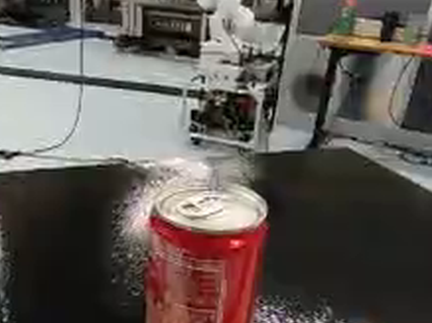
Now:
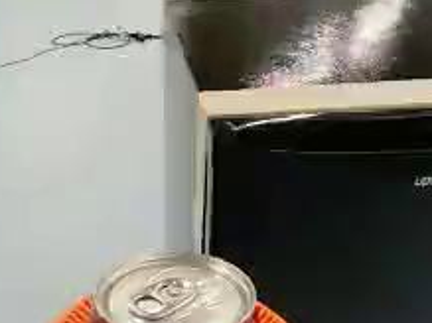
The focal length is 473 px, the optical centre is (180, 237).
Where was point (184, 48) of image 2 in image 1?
[8, 284]
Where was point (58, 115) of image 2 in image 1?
out of view
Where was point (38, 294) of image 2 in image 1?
out of view
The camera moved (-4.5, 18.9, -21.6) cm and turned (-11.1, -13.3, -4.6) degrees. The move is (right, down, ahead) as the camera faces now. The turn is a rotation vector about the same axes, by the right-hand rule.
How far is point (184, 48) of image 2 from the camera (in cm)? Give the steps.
In image 1: (8, 284)
Lens distortion: small
Without the rotation = (8, 284) rotated by (11.1, 13.3, 4.6) degrees = (125, 183)
Shift in y = 183 − 48 = 135 px
Pixels from centre = 183 − 237 = -54 px
Depth = (focal length × move down − pixels from centre × move ahead) ÷ shift = (473 × 18.9 − (-54) × (-21.6)) ÷ 135 = (8939.7 − 1166.4) ÷ 135 = 7773.3 ÷ 135 = 57.6 cm
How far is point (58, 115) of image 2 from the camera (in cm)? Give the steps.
In image 1: out of view, so can't triangulate
Depth ≈ 205.3 cm
